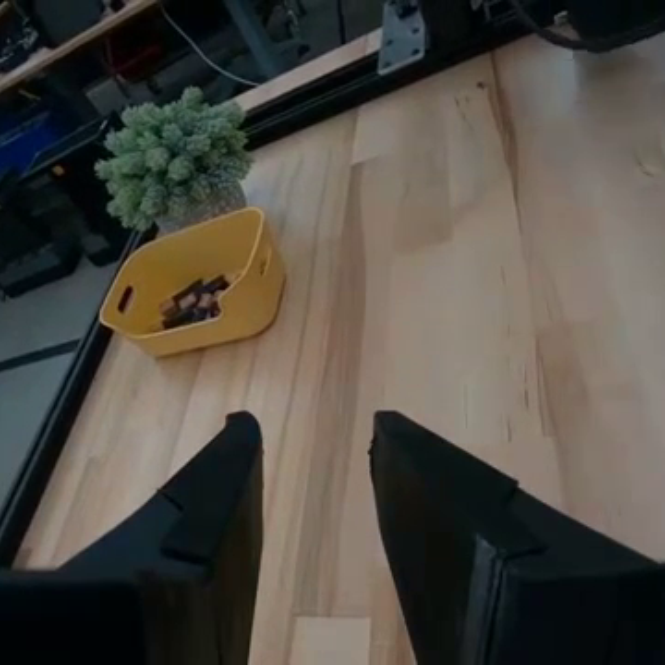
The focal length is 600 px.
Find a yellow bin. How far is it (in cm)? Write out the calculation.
Pixel: (224, 246)
Edges: (100, 321), (281, 261)
Size in pixels = √((281 − 100)² + (321 − 261)²) = 191 px
Actual size ≈ 16.5 cm
Depth = focal length × actual size / size in pixels = 600 × 16.5 / 191 = 51.8 cm
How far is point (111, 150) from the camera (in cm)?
56.4
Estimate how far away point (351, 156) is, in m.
0.588
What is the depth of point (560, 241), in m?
0.383
